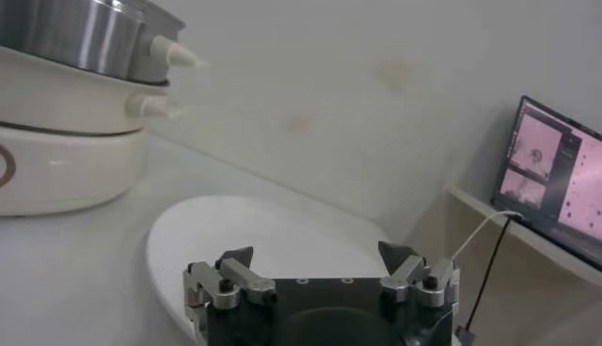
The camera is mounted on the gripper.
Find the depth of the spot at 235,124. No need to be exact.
Approx. 66 cm.
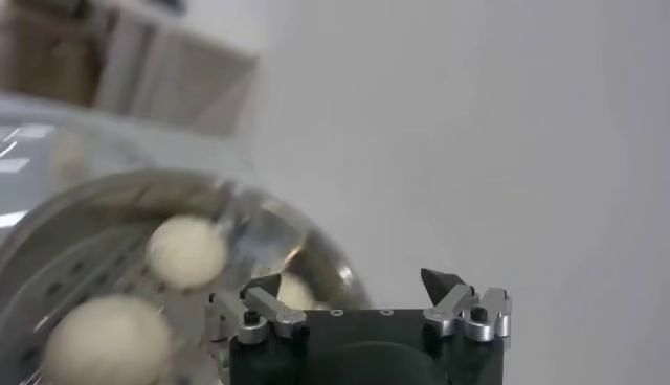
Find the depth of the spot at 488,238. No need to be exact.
Approx. 45 cm.
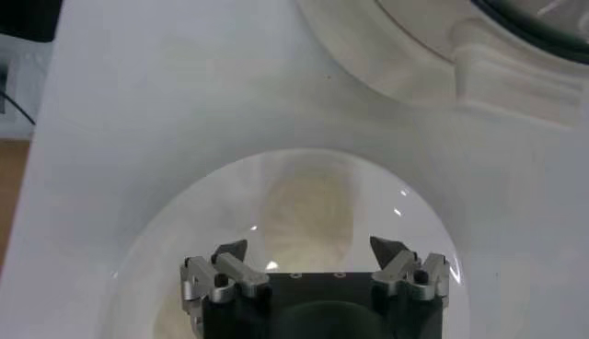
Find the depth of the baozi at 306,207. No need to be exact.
Approx. 26 cm.
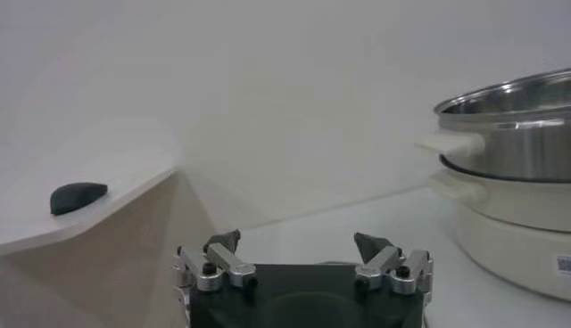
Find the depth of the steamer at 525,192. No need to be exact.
Approx. 31 cm.
